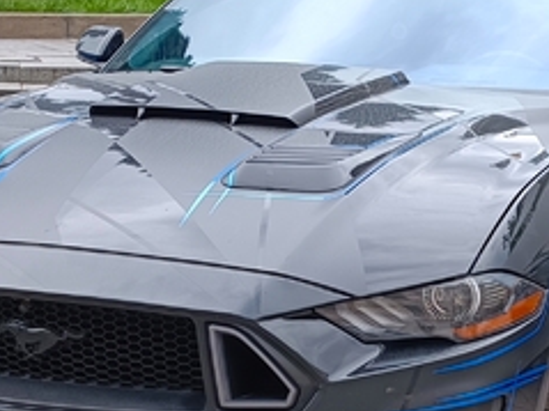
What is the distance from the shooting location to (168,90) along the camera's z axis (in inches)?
162

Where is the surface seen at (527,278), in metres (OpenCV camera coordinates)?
(0.56, 0.16, 3.30)

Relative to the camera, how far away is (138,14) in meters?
17.4

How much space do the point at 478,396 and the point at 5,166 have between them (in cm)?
125

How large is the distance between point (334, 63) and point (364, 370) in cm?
159

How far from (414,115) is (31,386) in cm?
130

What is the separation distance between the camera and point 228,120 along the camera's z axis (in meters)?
3.82

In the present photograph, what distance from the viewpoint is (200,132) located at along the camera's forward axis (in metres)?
3.74

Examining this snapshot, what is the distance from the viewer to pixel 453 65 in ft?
14.6

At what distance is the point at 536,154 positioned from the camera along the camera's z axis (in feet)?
12.0

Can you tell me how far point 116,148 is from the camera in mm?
3656

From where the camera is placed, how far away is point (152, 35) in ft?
16.5

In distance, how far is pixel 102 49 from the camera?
17.0 ft

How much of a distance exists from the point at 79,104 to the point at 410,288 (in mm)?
1371

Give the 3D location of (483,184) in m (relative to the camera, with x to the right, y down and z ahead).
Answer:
(0.48, -0.05, 3.44)

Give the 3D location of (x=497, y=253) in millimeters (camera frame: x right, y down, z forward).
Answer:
(488, 105, 3248)
